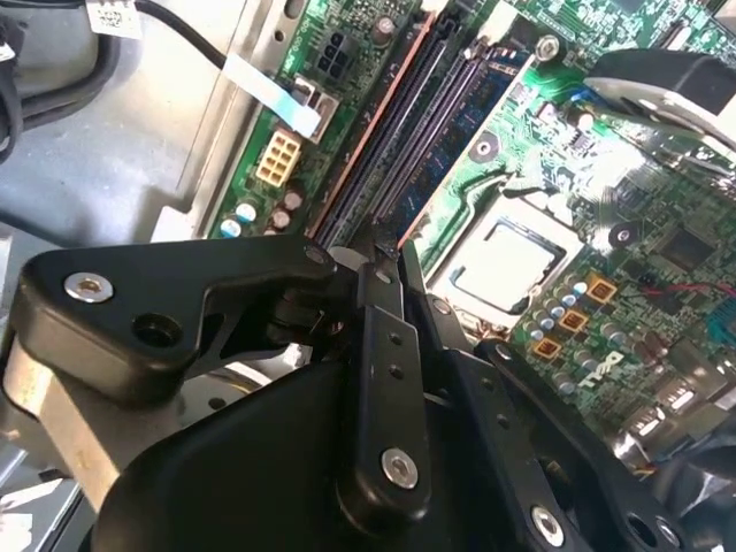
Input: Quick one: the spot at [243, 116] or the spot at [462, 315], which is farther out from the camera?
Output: spot at [462, 315]
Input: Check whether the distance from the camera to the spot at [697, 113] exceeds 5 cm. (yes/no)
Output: Yes.
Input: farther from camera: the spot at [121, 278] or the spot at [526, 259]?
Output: spot at [526, 259]
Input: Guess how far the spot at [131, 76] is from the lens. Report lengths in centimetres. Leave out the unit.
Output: 18
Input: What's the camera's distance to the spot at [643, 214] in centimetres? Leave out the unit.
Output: 19
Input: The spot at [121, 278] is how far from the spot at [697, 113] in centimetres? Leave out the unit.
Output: 13
